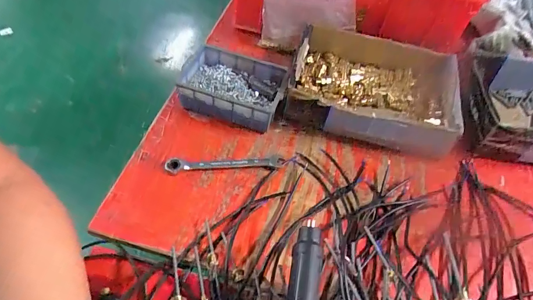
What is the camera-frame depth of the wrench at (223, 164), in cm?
46.3
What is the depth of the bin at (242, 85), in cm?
52.1
